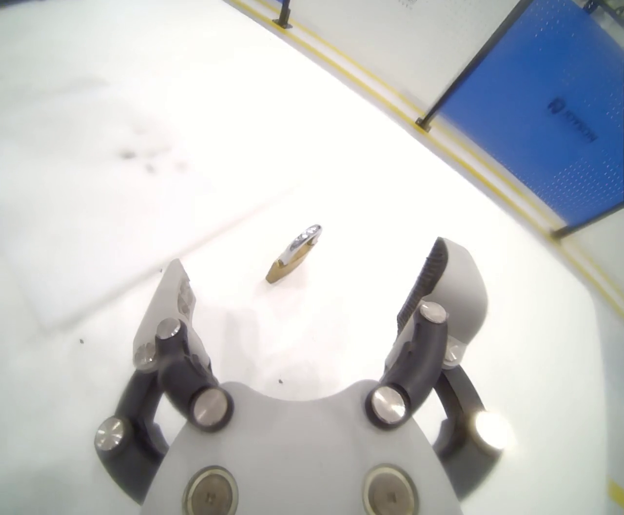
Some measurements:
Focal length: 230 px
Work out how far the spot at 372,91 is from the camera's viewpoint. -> 1.765 m
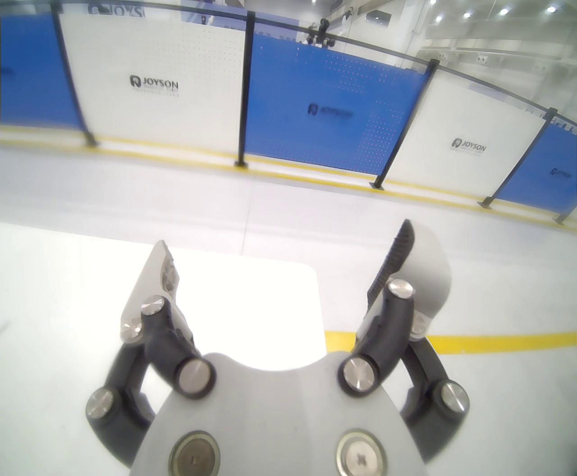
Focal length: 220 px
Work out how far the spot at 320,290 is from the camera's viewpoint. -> 1.192 m
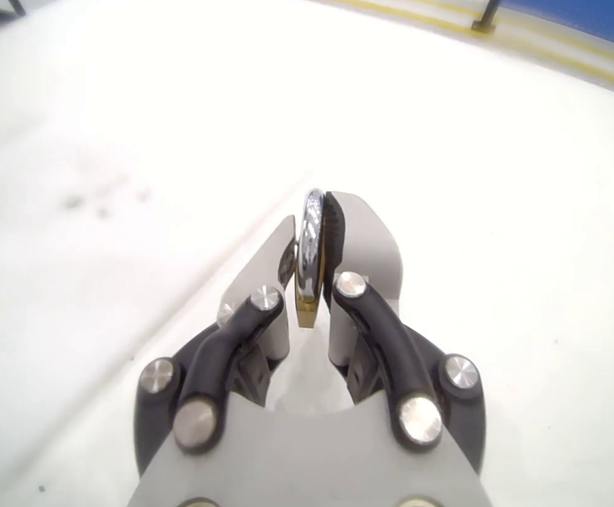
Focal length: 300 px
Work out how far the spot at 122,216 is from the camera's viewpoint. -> 0.199 m
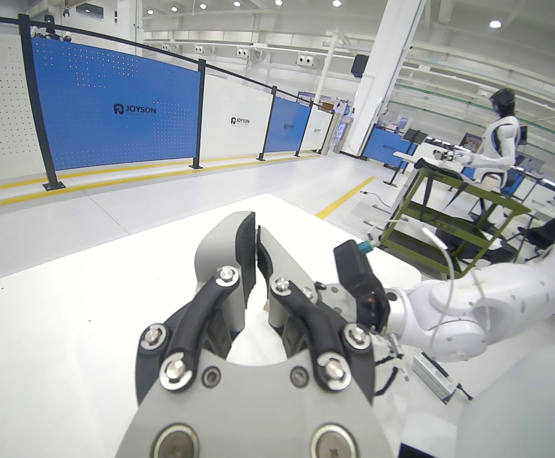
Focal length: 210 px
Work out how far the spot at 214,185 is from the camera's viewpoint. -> 2.248 m
